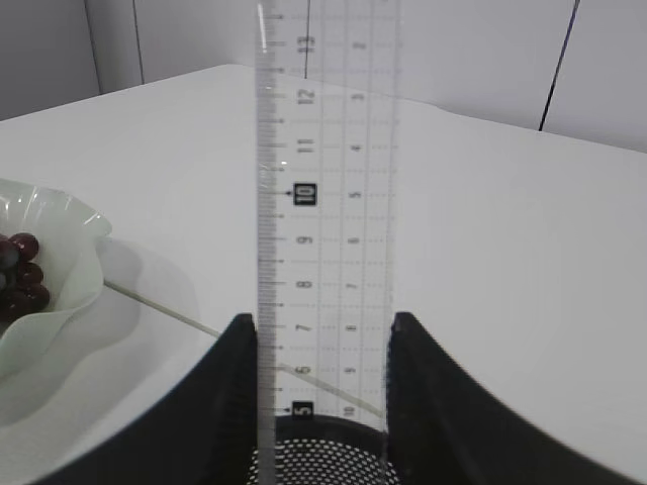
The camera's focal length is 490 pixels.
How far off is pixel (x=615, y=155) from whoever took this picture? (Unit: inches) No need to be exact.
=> 24 in
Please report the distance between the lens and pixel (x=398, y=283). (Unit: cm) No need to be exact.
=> 37 cm
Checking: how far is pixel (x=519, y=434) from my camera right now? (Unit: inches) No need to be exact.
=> 3 in
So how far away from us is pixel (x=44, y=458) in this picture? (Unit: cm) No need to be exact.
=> 23 cm
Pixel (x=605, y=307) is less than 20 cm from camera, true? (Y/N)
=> N
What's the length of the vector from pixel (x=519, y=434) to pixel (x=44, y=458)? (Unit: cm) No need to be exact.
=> 24 cm
